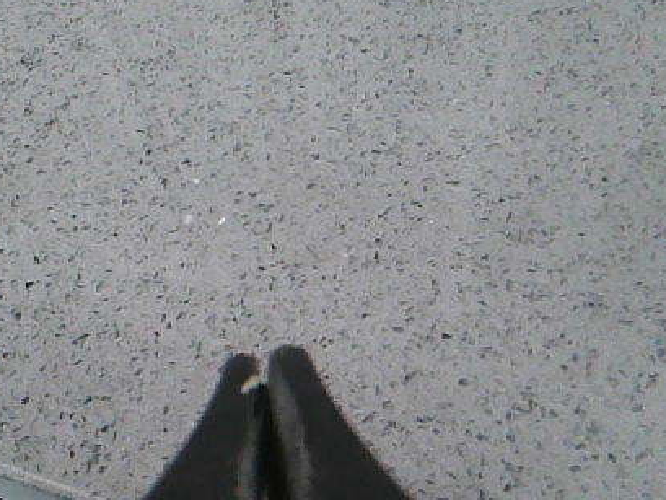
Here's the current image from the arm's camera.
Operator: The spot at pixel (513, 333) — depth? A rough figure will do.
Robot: Close to 24 cm.
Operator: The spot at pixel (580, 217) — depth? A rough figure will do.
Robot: Close to 26 cm.
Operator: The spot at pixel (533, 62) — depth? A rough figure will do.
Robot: Close to 30 cm.
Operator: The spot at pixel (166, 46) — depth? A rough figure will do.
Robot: Close to 31 cm.
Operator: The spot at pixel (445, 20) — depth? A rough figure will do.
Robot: Close to 31 cm.
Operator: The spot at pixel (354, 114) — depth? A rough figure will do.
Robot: Close to 29 cm.
